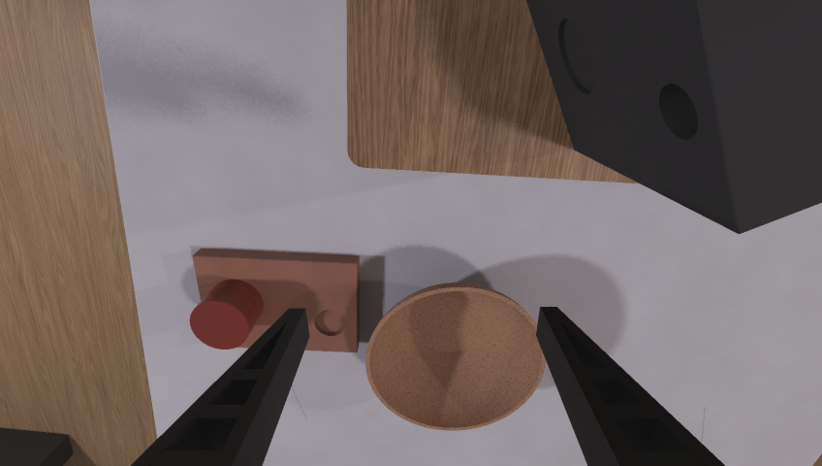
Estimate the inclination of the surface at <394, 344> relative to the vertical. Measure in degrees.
Approximately 41 degrees
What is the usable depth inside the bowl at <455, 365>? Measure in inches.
Approximately 2 in
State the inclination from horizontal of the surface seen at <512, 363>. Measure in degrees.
Approximately 53 degrees
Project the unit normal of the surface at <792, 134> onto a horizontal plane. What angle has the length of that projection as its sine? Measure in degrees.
Approximately 0 degrees
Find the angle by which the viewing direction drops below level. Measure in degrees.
Approximately 67 degrees
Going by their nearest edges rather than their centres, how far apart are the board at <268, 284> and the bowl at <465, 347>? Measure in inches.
Approximately 1 in
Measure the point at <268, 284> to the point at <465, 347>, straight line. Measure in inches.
Approximately 7 in
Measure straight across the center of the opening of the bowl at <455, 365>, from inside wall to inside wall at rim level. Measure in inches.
Approximately 5 in
